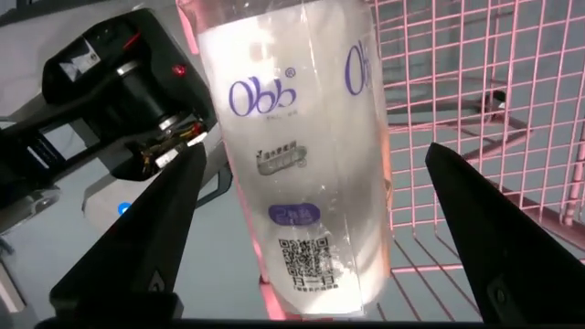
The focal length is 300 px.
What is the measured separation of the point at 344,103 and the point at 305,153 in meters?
0.026

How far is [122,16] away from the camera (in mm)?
593

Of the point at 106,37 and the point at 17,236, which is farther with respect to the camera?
the point at 17,236

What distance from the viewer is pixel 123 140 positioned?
620 millimetres

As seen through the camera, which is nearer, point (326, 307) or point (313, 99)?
point (313, 99)

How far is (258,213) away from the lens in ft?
0.480

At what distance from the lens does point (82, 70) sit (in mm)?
651

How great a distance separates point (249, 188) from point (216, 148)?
56.9 cm

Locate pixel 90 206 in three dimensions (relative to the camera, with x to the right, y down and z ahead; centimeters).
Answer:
(-48.6, 10.0, 74.0)

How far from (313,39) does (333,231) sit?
8.4cm

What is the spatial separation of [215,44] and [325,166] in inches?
2.56

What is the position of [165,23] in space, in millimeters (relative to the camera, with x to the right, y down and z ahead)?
(-242, -283, 595)

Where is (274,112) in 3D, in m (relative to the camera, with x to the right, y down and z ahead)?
(-0.006, -0.021, 0.118)

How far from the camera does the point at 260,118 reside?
120 millimetres

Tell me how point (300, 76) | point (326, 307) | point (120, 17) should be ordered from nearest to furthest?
1. point (300, 76)
2. point (326, 307)
3. point (120, 17)

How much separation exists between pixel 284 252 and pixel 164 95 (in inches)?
24.11

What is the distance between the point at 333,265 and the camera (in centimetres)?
14.9

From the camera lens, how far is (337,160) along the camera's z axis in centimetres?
12.9

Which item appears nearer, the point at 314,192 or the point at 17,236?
the point at 314,192

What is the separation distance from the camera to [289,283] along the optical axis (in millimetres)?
160

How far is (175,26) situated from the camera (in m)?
0.603

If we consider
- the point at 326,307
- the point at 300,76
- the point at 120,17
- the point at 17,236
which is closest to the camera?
the point at 300,76

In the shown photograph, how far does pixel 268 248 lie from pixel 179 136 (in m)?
0.700
